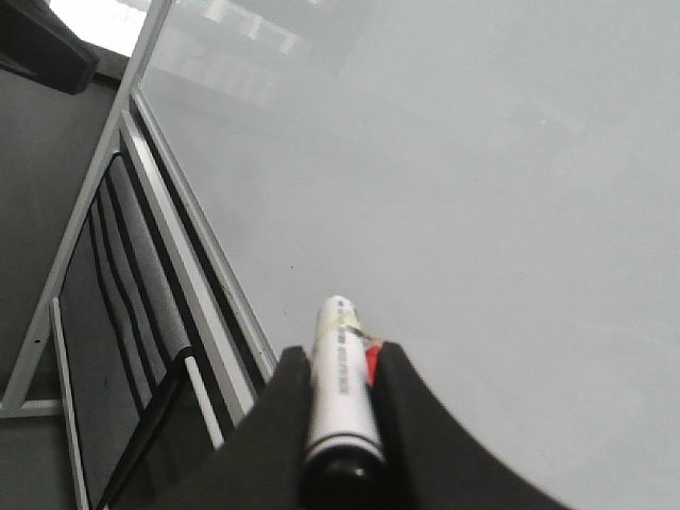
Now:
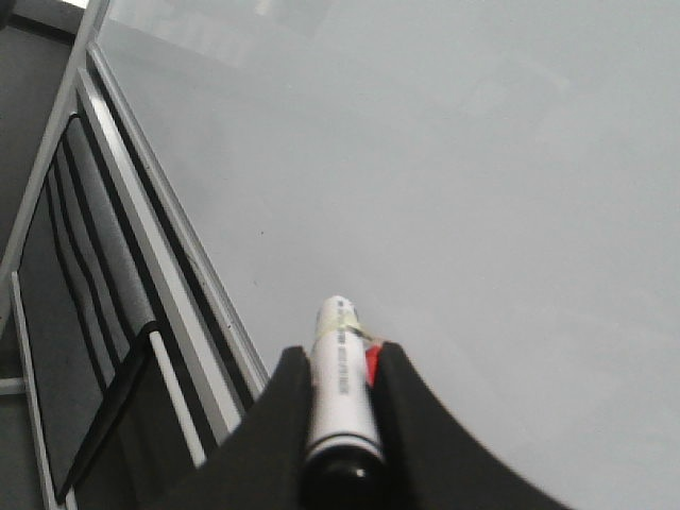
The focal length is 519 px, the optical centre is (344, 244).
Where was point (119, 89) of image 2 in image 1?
[160, 131]
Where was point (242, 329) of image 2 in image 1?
[272, 356]
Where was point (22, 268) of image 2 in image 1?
[64, 294]
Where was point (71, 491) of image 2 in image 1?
[106, 507]
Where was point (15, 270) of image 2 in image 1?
[56, 296]
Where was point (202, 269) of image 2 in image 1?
[235, 299]
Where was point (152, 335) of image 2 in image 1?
[187, 360]
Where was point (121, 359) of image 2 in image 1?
[158, 383]
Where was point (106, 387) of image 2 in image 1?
[143, 409]
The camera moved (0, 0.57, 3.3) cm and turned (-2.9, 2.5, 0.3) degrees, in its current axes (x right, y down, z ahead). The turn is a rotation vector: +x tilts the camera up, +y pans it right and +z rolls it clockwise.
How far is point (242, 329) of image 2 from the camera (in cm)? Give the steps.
Match in image 1: (272, 356)
Lens distortion: small
Corrected for the turn = (272, 356) rotated by (2.9, -2.5, -0.3) degrees = (250, 330)
Shift in x = 250 - 242 = 8 px, too small to triangulate
Estimated depth ≈ 38.2 cm
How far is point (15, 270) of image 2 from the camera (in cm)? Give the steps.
Match in image 1: (56, 296)
Lens distortion: small
Corrected for the turn = (56, 296) rotated by (2.9, -2.5, -0.3) degrees = (27, 272)
Shift in x = 27 - 15 = 12 px
Pixels from centre = 27 - 344 = -317 px
Depth = (focal length × move right - pixels from centre × move ahead) / shift = (519 × 0 - (-317) × 3.3) / 12 = (0 - (-1046.1)) / 12 = 1046.1 / 12 = 87.2 cm
